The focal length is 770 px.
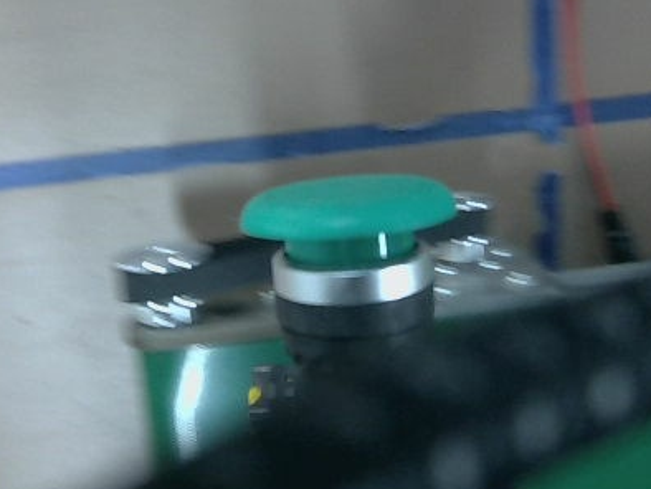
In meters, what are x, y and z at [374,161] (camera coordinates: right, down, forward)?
(0.019, -0.032, 0.295)

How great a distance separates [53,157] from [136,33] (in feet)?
0.184

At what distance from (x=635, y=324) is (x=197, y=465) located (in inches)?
3.60

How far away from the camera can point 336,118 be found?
29.0 cm

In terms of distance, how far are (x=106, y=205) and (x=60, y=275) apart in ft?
0.110

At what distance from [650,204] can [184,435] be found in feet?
0.662

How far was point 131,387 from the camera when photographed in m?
0.311

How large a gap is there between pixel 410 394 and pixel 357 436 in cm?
1.3

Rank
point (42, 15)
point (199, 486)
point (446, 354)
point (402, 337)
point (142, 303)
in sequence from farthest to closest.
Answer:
point (42, 15) → point (142, 303) → point (402, 337) → point (446, 354) → point (199, 486)

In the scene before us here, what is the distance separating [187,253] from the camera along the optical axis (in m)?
0.235

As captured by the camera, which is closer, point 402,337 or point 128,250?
point 402,337

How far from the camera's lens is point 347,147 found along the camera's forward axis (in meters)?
0.293

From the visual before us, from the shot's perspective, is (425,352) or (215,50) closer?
(425,352)

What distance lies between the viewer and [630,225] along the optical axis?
0.311 meters

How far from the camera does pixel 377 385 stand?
0.130 m

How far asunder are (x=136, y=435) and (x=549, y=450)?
0.218 meters

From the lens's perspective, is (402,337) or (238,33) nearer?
(402,337)

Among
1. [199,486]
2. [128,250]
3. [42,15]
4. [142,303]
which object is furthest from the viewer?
[128,250]

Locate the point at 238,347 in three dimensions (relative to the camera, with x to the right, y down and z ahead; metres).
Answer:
(-0.027, 0.032, 0.235)

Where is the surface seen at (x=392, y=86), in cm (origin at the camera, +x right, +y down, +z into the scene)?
(2.5, -6.0, 28.8)

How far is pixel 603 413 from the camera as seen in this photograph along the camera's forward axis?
145 mm

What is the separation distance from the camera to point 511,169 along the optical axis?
30.1cm

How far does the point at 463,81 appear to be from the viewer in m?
0.290
